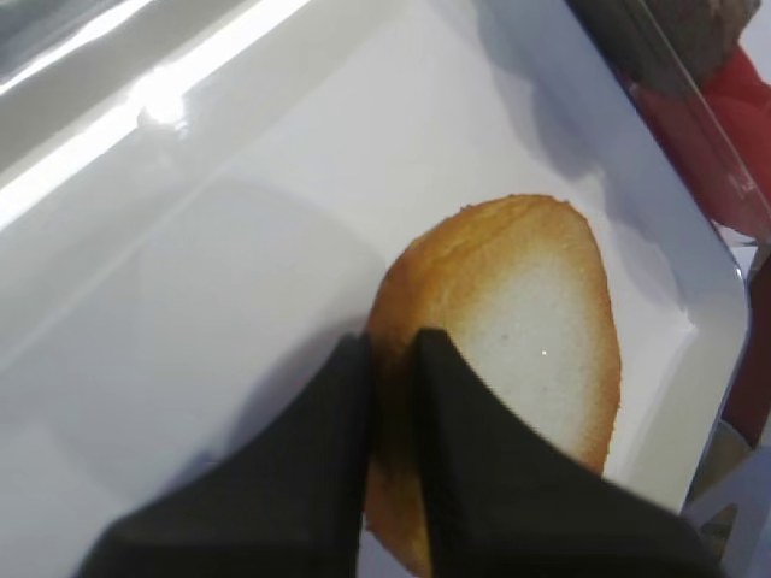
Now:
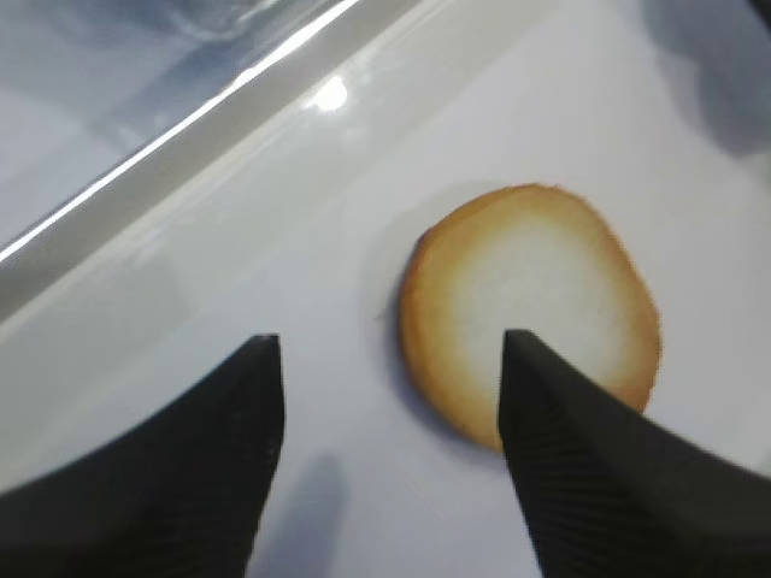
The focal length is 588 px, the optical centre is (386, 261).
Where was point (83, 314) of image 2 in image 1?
out of view
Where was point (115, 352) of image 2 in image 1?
out of view
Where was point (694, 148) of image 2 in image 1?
[528, 174]
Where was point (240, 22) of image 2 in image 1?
out of view
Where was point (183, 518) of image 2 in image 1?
on the gripper
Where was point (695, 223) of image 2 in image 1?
hidden
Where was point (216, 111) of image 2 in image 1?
out of view
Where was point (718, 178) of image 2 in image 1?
hidden
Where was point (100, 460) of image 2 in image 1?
on the gripper
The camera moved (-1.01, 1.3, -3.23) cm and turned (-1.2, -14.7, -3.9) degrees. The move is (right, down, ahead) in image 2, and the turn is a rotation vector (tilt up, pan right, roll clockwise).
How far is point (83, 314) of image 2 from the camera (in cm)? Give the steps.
In image 1: out of view, so can't triangulate
Depth ≈ 17.3 cm
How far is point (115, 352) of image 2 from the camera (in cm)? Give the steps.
In image 1: out of view, so can't triangulate
Depth ≈ 17.5 cm
